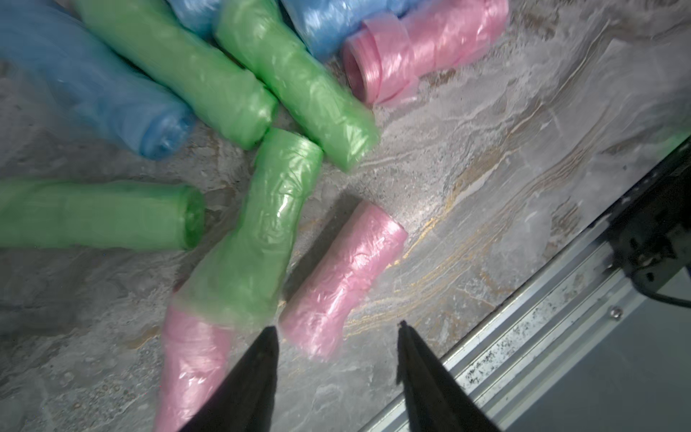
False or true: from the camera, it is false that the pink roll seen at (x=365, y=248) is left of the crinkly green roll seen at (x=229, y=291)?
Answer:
true
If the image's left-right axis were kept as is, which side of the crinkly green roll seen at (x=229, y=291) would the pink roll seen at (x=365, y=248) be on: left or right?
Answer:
right
